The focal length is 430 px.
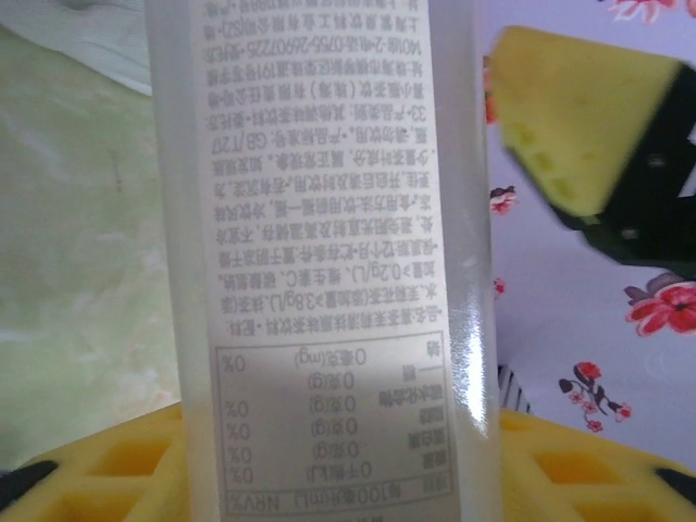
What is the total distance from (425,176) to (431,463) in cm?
4.1

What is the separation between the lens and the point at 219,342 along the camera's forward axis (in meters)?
0.059

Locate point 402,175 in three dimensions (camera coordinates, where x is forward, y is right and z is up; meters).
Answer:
(0.061, 0.008, 0.012)

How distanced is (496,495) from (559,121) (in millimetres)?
117

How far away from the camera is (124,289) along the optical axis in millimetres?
228

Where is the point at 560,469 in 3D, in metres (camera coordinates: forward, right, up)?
(0.069, 0.034, -0.034)

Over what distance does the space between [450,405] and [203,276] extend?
0.129 feet

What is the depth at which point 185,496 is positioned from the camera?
0.061m

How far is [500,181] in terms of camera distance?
0.567 meters

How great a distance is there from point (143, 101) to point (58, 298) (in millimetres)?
147

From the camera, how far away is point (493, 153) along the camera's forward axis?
1.835 feet

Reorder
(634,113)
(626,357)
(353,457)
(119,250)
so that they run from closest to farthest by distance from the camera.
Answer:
(353,457) < (634,113) < (119,250) < (626,357)

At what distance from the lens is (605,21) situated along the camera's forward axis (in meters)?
0.466

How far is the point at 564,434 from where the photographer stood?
0.073m

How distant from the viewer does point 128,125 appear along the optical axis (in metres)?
0.265

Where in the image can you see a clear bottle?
(326,218)

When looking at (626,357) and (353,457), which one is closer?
(353,457)

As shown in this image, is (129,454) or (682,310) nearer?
(129,454)
